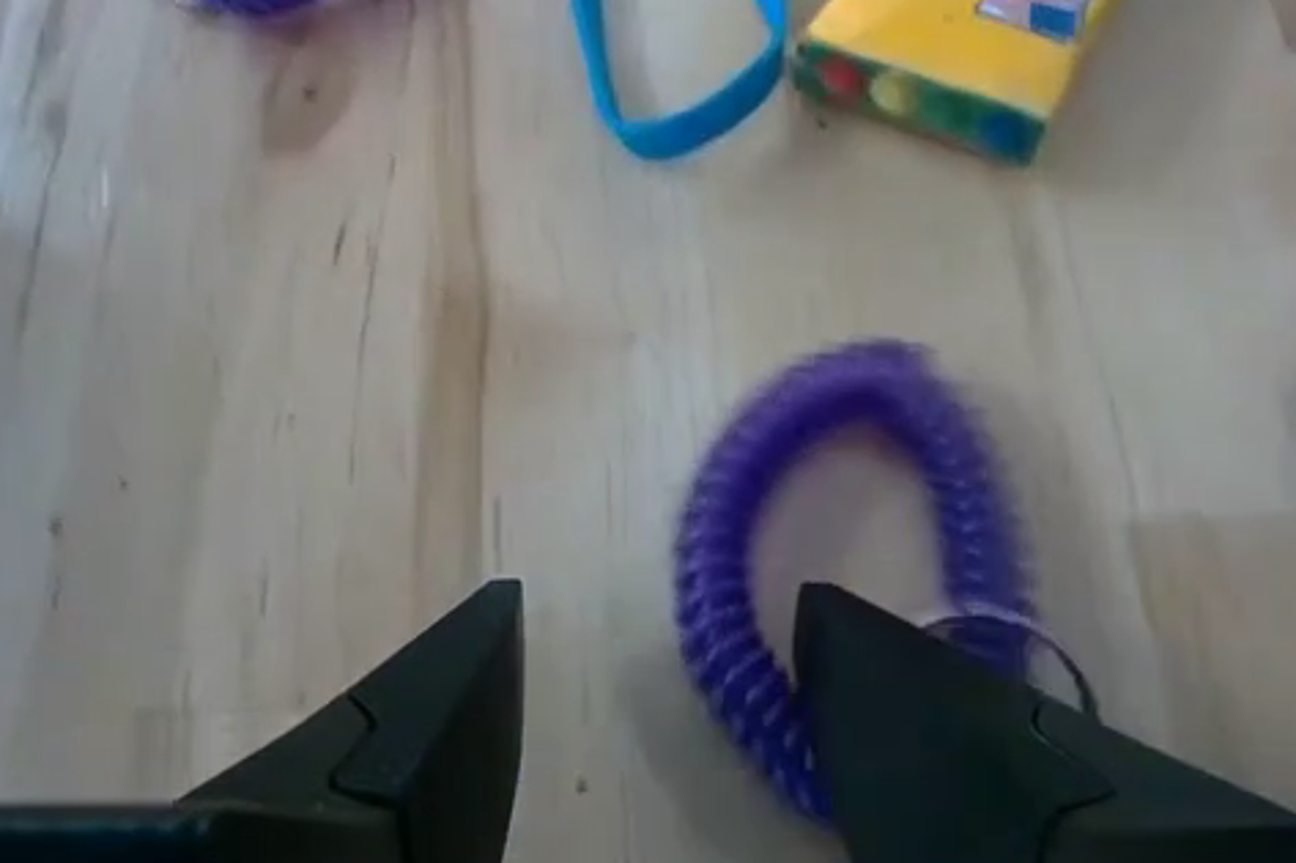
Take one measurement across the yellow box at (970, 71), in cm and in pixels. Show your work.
Actual span ≈ 3.8 cm
Opposite edges: (793, 71), (1075, 71)
Span in the image = 1075 − 793 = 282 px
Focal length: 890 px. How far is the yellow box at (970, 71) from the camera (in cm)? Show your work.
Depth = focal length × actual span / span in the image = 890 × 3.8 / 282 = 12.0 cm
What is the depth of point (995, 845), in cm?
6.4
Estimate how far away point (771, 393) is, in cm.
12.2
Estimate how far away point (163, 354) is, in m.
0.142
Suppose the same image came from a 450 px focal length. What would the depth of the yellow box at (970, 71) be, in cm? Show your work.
Depth = focal length × actual span / span in the image = 450 × 3.8 / 282 = 6.1 cm
